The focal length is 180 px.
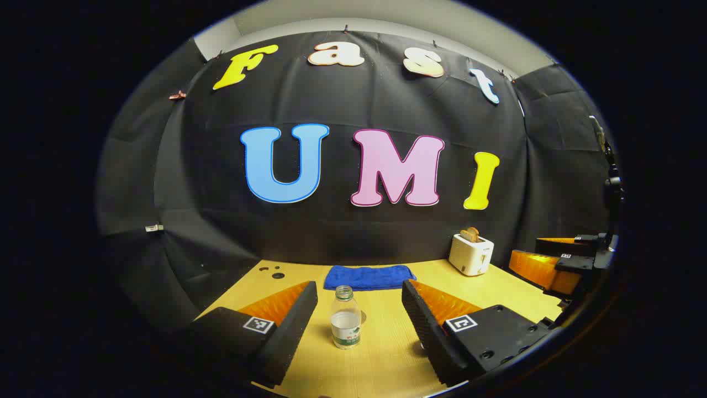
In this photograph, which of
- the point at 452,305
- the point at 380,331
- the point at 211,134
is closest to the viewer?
the point at 452,305

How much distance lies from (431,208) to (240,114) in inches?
33.27

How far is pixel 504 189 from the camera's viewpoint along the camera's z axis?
0.581m

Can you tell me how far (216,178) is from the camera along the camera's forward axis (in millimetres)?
529

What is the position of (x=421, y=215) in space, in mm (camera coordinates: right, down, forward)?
(267, 61, 649)

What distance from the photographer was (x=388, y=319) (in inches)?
14.93

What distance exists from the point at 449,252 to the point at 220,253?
41.56 inches

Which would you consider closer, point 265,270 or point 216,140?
point 216,140

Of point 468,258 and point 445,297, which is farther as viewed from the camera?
point 468,258

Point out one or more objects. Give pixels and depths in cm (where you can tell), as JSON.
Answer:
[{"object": "wooden table", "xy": [386, 359]}, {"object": "water bottle", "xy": [346, 318]}, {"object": "white toaster", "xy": [470, 254], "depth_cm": 56.5}, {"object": "blue towel", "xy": [369, 276], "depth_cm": 59.9}]

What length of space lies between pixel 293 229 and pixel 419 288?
578 millimetres

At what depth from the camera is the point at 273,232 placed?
62.6 centimetres

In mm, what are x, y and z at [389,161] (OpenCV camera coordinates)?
(121, -154, 573)

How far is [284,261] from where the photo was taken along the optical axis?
0.689 m

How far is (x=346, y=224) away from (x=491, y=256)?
0.717 metres

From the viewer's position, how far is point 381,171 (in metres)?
0.581

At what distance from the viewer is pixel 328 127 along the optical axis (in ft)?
1.745

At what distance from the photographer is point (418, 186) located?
604mm
